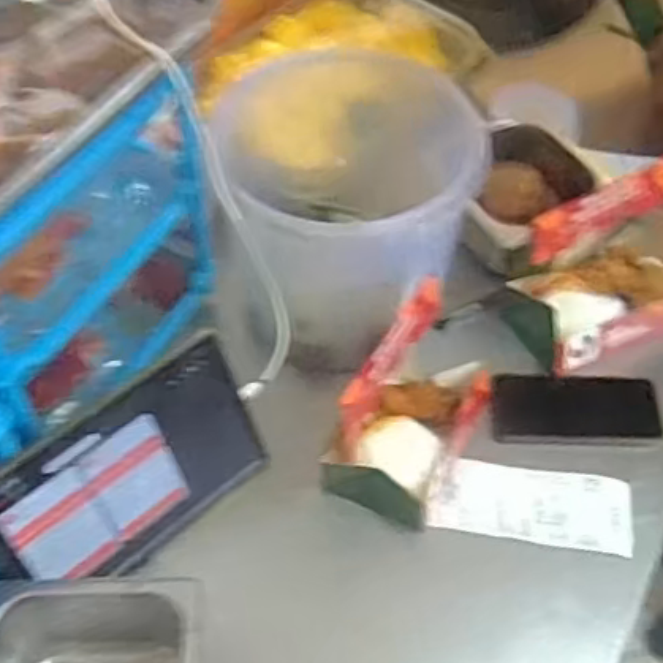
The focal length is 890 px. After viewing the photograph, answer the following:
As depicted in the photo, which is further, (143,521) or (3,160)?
(143,521)

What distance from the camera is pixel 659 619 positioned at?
1.571 m

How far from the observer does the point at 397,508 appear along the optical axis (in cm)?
84.4

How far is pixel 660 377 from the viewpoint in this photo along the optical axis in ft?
3.081

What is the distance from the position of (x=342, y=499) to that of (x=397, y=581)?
9.3 centimetres

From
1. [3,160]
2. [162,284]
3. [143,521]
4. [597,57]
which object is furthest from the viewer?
[597,57]

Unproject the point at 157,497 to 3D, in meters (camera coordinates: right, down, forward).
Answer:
(-0.159, 0.151, 0.801)

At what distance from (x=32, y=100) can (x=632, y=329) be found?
612 millimetres

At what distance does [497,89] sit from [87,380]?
2.182 feet

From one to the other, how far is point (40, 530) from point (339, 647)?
0.298 metres

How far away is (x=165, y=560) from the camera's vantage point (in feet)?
2.720

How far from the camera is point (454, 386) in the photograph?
0.877m

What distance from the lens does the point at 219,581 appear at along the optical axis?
837 mm

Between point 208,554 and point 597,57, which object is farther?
point 597,57

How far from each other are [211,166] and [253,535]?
1.139 ft

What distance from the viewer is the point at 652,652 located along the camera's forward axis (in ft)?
5.160

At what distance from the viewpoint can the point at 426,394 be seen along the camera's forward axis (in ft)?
2.874

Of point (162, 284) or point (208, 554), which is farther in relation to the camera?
point (162, 284)

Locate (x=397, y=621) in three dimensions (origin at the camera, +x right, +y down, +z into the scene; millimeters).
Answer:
(62, 272, 826)

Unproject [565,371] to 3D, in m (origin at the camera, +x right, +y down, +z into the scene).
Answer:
(0.242, 0.042, 0.933)

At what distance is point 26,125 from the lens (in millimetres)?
690

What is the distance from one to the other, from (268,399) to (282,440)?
4.3cm

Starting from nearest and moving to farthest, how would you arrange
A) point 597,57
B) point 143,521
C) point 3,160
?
point 3,160 < point 143,521 < point 597,57
